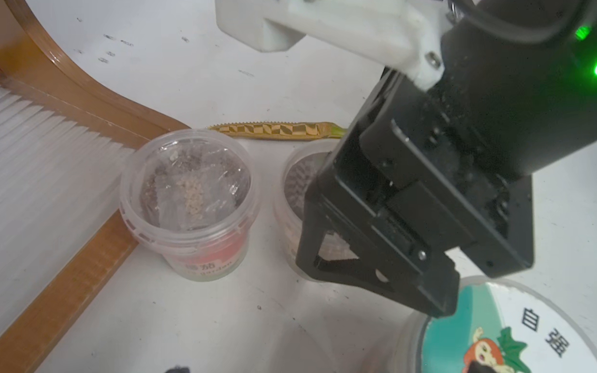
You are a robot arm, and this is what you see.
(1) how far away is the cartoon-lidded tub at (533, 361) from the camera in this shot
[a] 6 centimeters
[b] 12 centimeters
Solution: b
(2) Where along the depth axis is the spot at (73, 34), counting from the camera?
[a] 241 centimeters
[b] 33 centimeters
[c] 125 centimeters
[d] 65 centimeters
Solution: b
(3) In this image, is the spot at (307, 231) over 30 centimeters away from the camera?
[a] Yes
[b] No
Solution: b
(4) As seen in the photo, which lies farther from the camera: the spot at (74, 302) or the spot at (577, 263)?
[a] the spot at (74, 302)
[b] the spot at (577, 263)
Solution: b
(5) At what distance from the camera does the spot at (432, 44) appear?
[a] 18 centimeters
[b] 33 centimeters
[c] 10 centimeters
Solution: c
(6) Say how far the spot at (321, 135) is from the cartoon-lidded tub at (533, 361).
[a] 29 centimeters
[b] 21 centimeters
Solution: b
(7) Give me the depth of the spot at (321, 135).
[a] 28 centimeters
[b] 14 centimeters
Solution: a
